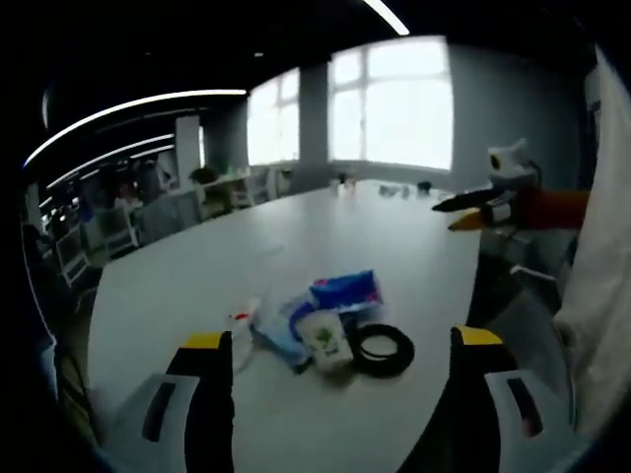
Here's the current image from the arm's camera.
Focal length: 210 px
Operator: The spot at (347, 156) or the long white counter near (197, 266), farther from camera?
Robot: spot at (347, 156)
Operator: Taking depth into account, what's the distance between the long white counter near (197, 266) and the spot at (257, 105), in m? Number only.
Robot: 4.3
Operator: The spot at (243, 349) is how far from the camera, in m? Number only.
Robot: 0.3
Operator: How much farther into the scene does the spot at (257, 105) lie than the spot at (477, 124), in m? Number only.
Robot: 1.9
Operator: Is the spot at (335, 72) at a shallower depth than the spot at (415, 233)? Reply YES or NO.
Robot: NO
